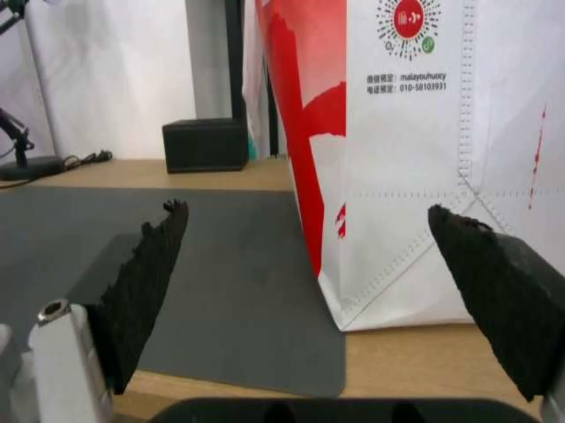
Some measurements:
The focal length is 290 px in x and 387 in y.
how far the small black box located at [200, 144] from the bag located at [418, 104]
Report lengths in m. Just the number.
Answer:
0.605
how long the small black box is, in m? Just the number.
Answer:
0.208
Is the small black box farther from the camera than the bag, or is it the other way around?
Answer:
small black box
